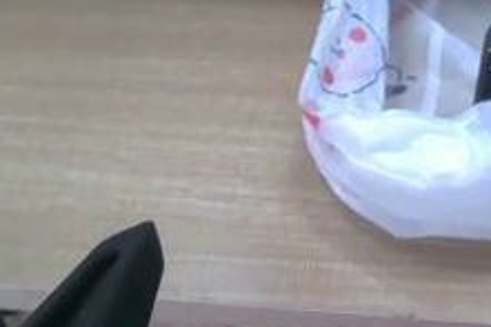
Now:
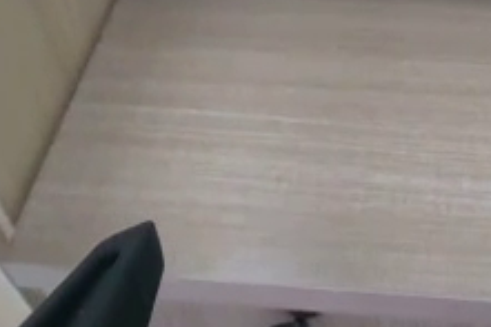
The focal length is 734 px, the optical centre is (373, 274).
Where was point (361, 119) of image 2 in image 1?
[72, 116]
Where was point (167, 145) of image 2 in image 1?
out of view
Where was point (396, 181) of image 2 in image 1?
[89, 178]
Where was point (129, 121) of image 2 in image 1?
out of view
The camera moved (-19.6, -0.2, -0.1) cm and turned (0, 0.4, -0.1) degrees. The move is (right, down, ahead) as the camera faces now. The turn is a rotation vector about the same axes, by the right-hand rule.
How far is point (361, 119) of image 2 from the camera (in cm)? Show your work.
Same point in image 1: (72, 116)
Lens distortion: small
Corrected for the turn = (72, 116) rotated by (0, -0.4, 0.1) degrees = (66, 115)
Shift in x = 66 - 361 = -295 px
Pixels from centre = 66 - 373 = -307 px
Depth = (focal length × move right - pixels from centre × move ahead) / shift = (734 × (-19.6) - (-307) × (-0.1)) / (-295) = (-14386.4 - 30.7) / (-295) = -14417.1 / (-295) = 48.9 cm
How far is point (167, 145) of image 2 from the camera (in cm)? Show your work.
Same point in image 1: out of view, so can't triangulate
Depth by eye ≈ 46.8 cm
